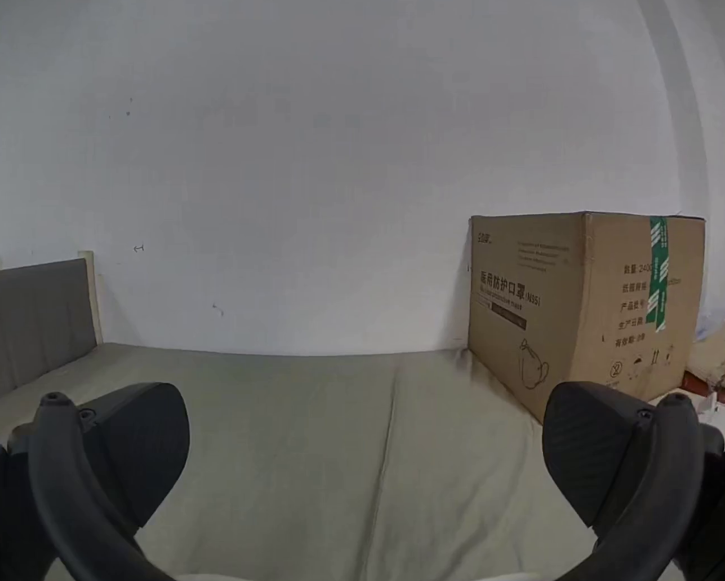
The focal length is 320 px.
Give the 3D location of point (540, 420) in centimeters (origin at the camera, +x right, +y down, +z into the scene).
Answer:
(42.3, 33.0, 66.8)

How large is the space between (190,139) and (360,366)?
101.9cm

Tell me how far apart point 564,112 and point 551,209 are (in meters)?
0.434

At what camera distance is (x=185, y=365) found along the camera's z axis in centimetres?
98.2

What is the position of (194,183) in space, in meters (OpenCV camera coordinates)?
(-0.616, -0.369, 1.014)

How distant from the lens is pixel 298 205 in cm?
105.9

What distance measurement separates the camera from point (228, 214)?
41.23 inches

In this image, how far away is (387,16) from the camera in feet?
3.008

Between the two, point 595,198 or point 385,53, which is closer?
point 385,53

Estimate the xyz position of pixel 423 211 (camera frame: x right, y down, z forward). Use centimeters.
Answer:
(21.9, -27.7, 109.3)

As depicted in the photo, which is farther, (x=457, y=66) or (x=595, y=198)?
(x=595, y=198)

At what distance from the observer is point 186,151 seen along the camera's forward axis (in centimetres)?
98.6

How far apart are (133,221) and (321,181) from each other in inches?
30.10

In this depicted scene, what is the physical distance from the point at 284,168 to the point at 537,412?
1069 mm

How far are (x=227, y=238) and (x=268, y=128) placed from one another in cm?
41.9

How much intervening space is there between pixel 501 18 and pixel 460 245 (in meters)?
1.007

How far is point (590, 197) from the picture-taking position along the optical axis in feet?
3.622

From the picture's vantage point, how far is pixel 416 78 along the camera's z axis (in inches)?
38.72

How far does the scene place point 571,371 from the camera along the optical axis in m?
0.583

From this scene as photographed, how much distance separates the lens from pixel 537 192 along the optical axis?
43.13 inches
